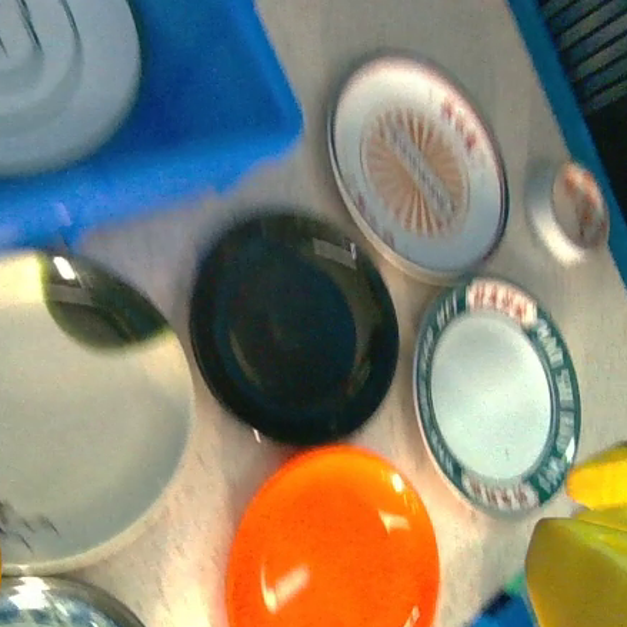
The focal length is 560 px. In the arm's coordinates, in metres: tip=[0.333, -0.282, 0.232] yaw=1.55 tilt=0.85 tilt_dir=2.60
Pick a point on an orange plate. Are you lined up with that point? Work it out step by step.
Orange plate: pixel (333, 570)
Going straight down, the gripper lands at: (52, 499)
Error right in the image ≈ 0.167 m
Error up in the image ≈ -0.044 m
Image right, in the arm's axes = (cos(yaw), sin(yaw)) = (cos(1.55), sin(1.55)) = (0.021, 1.000)
Image up, in the arm's axes = (-sin(yaw), cos(yaw)) = (-1.000, 0.021)
Move = error right · image right + error up · image up = 0.167 · (0.021, 1.000) + (-0.044) · (-1.000, 0.021) = (0.048, 0.166) m
New position = tip + move = (0.333, -0.282) + (0.048, 0.166) = (0.381, -0.116) m
Length of the move = √(0.048² + 0.166²) = 0.173 m
Lined up (within 0.02 m)? 0.173 ≥ 0.02, so no
